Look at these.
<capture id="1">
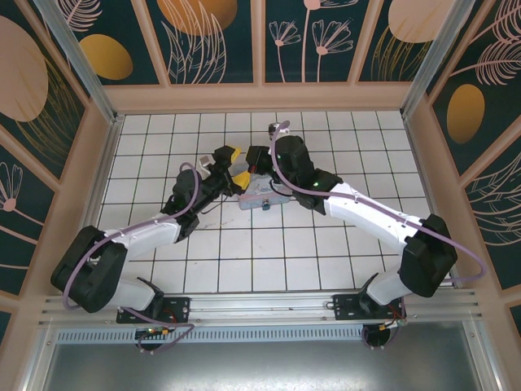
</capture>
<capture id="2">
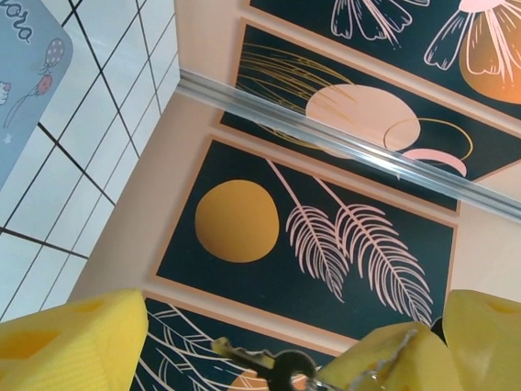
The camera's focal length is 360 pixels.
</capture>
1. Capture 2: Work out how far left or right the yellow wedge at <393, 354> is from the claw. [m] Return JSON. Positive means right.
{"right_m": 0.029}
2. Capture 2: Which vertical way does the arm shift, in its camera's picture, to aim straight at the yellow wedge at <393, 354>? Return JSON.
{"estimate": "down"}
